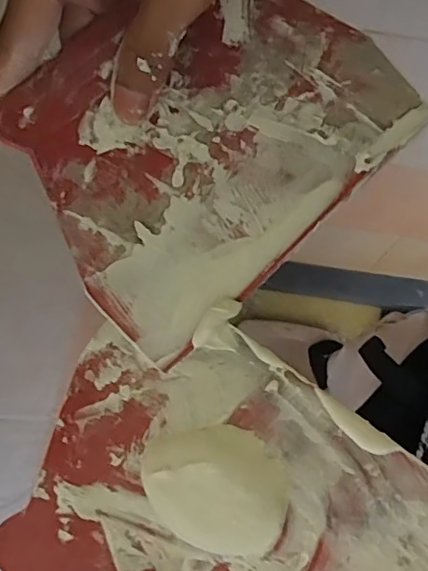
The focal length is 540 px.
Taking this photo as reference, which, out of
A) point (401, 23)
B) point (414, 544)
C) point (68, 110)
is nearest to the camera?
point (414, 544)

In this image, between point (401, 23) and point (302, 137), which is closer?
point (302, 137)

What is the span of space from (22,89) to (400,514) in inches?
8.94

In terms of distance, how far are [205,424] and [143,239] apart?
8.2cm

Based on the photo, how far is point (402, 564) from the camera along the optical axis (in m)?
0.201

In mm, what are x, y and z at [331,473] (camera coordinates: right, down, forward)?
(46, 73, 213)

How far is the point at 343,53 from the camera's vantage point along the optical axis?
244 mm

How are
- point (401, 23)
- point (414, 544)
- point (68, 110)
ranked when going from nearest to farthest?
point (414, 544) → point (68, 110) → point (401, 23)

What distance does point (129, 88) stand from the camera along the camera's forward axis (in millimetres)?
220

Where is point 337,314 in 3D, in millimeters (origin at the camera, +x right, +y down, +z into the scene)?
(346, 77, 1492)

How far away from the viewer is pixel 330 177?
24.3cm

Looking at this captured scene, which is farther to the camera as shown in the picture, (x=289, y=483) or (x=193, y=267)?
(x=193, y=267)

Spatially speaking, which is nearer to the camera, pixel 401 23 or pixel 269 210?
pixel 269 210

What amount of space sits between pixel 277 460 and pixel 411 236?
86.8 centimetres

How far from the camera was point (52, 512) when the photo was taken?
0.749 feet

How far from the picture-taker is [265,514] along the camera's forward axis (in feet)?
0.679

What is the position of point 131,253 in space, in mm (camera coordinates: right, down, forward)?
(-35, -14, 234)

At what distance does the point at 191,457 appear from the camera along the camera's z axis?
214mm

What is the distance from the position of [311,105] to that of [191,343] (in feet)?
0.395

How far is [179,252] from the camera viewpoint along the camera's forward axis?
0.236m

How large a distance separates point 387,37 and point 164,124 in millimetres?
378

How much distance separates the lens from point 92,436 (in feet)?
0.763

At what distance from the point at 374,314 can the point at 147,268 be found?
1.365 m
